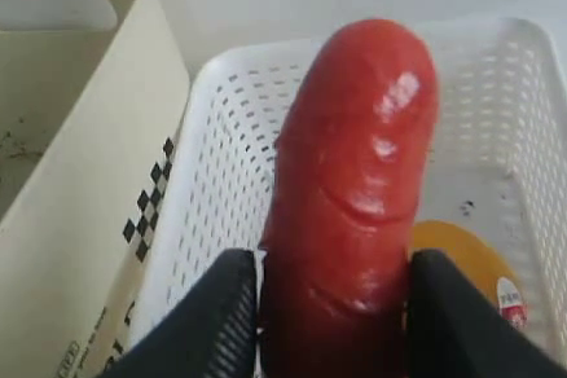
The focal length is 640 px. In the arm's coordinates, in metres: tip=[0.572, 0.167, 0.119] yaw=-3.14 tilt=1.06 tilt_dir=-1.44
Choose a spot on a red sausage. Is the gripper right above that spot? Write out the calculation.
Red sausage: at (351, 184)
Spot straight below the gripper: (337, 297)
Error right in the picture ≈ 0.008 m
Error up in the picture ≈ 0.005 m
Picture right, in the arm's axes = (cos(yaw), sin(yaw)) = (cos(-3.14), sin(-3.14)) = (-1.000, -0.002)
Picture up, in the arm's axes = (-sin(yaw), cos(yaw)) = (0.002, -1.000)
Move = error right × picture right + error up × picture up = 0.008 × (-1.000, -0.002) + 0.005 × (0.002, -1.000) = (-0.008, -0.005) m
Target = tip + move = (0.572, 0.167) + (-0.008, -0.005) = (0.564, 0.162) m
Distance to move = √((-0.008)² + (-0.005)²) = 0.009 m
Lined up (within 0.02 m)? 0.009 < 0.02, so yes
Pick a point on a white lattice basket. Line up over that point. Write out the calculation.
White lattice basket: at (539, 170)
Spot straight below the gripper: (337, 297)
Error right in the picture ≈ 0.062 m
Error up in the picture ≈ 0.100 m
Picture right, in the arm's axes = (cos(yaw), sin(yaw)) = (cos(-3.14), sin(-3.14)) = (-1.000, -0.002)
Picture up, in the arm's axes = (-sin(yaw), cos(yaw)) = (0.002, -1.000)
Move = error right × picture right + error up × picture up = 0.062 × (-1.000, -0.002) + 0.100 × (0.002, -1.000) = (-0.062, -0.100) m
Target = tip + move = (0.572, 0.167) + (-0.062, -0.100) = (0.510, 0.067) m
Distance to move = √((-0.062)² + (-0.100)²) = 0.118 m
Lined up to begin with (within 0.02 m)? 0.118 ≥ 0.02, so no
